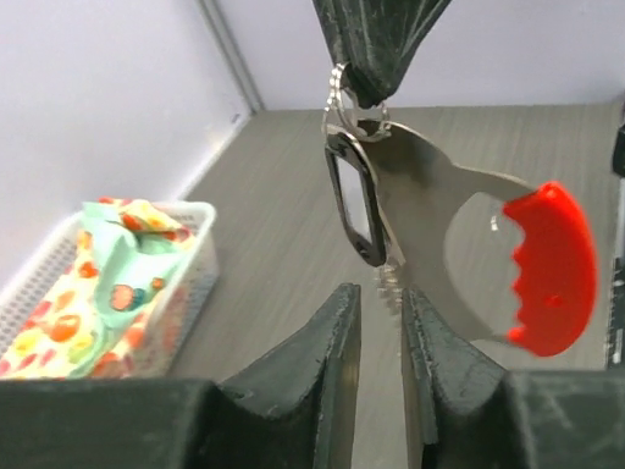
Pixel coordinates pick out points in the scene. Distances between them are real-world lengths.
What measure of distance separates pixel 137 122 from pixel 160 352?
0.432 metres

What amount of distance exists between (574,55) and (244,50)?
617 millimetres

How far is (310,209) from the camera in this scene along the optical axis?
83.2 cm

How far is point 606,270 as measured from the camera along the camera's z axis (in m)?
0.568

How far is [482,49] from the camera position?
83.8cm

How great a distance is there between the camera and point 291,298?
709mm

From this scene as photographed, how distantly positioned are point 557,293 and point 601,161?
64.1 cm

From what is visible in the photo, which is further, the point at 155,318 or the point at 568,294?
the point at 155,318

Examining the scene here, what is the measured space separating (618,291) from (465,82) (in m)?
0.487

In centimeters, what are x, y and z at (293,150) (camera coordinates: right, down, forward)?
(-3.1, -15.2, 97.0)

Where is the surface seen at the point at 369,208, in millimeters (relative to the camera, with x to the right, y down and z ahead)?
(18, -8, 161)

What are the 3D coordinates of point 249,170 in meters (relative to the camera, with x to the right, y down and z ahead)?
(-0.109, -0.115, 0.972)

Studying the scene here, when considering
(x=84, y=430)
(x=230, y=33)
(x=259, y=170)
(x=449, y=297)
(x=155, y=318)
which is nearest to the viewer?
(x=84, y=430)

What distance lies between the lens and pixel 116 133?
2.916 feet

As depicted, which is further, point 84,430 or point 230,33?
point 230,33

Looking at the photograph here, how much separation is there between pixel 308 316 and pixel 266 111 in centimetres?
56.5

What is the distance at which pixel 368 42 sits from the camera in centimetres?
14.4

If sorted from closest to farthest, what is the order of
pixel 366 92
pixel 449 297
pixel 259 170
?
pixel 366 92
pixel 449 297
pixel 259 170

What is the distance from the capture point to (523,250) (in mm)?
154

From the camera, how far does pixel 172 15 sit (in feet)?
3.146

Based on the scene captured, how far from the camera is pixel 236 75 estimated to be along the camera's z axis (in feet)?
3.598

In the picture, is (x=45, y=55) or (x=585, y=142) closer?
(x=585, y=142)

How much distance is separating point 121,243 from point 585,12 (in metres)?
0.713
